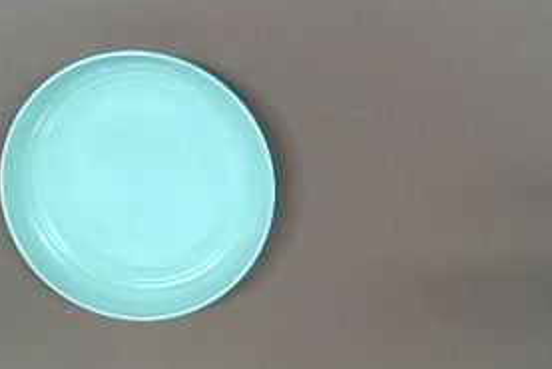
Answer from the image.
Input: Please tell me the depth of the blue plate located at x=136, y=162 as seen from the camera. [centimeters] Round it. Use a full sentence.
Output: The camera sees the blue plate located at x=136, y=162 at a depth of 57 cm.
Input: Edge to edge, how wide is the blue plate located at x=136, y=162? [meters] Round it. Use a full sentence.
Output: Side to side, the width of the blue plate located at x=136, y=162 is about 0.20 m.
